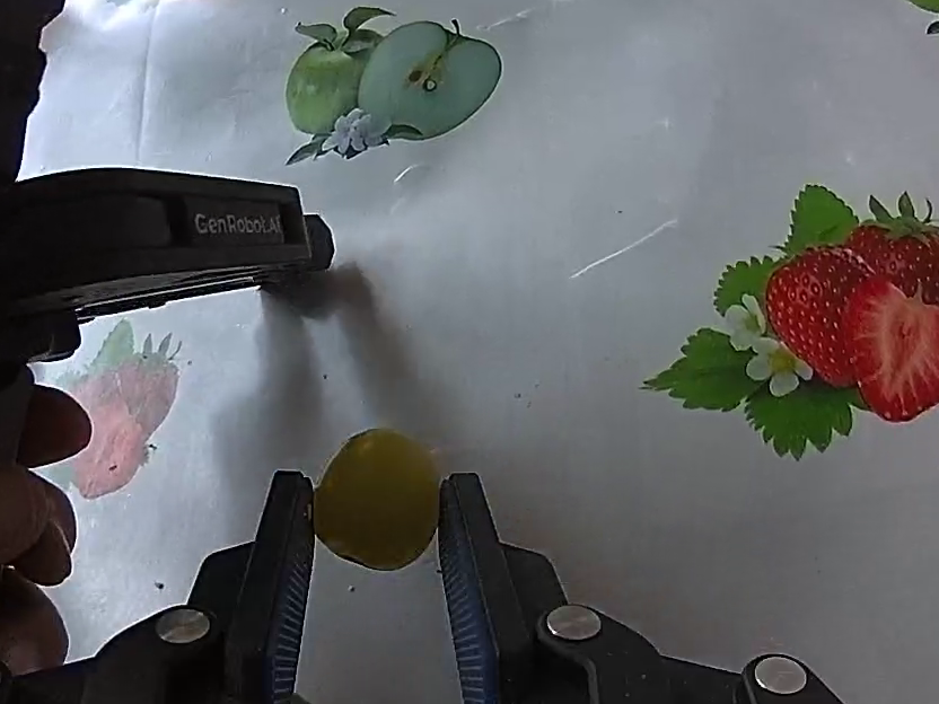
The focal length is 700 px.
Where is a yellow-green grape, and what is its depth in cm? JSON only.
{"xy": [380, 486], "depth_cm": 12.3}
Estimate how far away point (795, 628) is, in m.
0.119
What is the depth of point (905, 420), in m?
0.127
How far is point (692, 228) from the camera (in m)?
0.183
